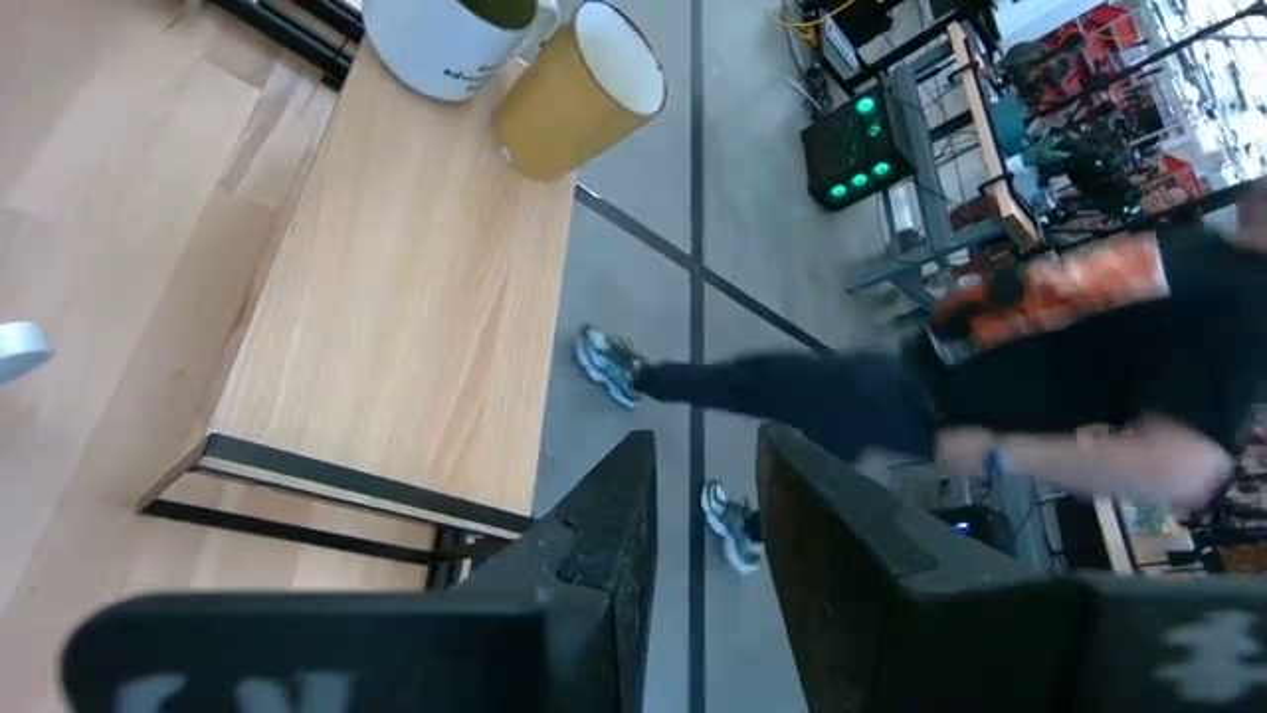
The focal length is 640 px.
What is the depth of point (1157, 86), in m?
3.253
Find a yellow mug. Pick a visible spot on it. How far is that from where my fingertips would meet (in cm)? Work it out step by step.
Where the fingertips would meet: at (692, 462), depth ~ 10.9 cm
Yellow mug: at (586, 96), depth ~ 45.2 cm
Forward = object depth - fingertip depth = 45.2 - 10.9 = 34.3 cm
Right of the fingertips ~ -4.1 cm
Down from the fingertips ~ -19.9 cm
Distance = sqrt(forward**2 + right**2 + down**2) = sqrt(34.3**2 + (-4.1)**2 + (-19.9)**2) = 39.9 cm
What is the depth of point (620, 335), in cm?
202.5
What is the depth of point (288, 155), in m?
0.549
